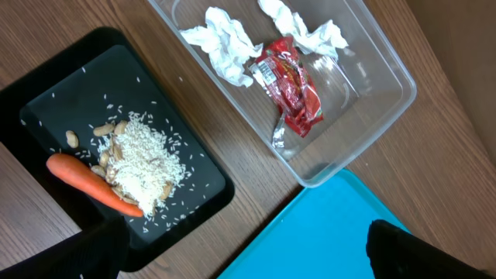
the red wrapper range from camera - 34.6cm
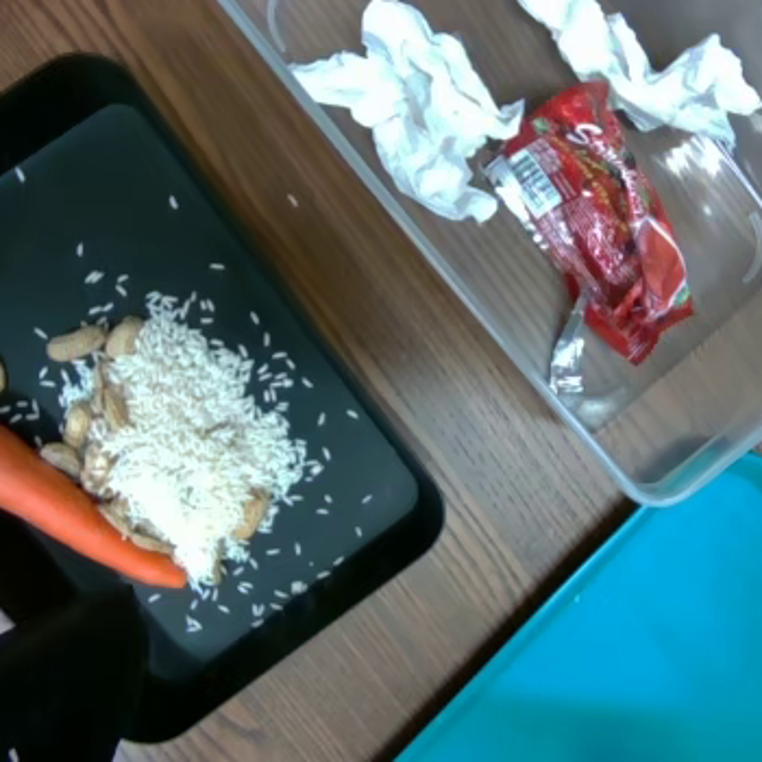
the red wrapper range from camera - 34.7cm
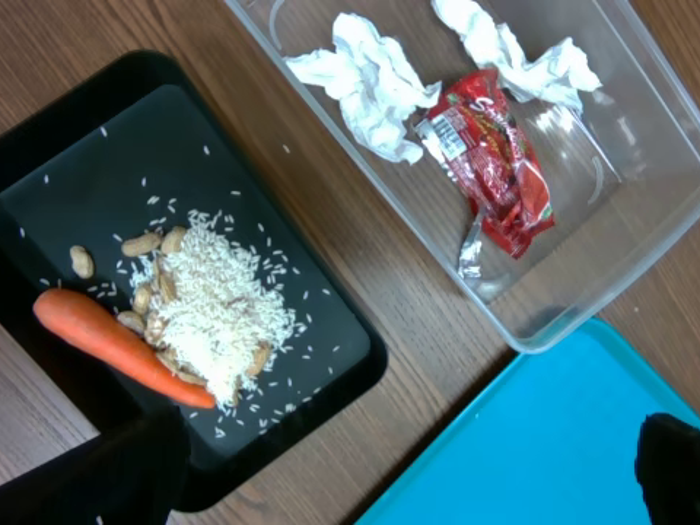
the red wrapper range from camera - 34.7cm
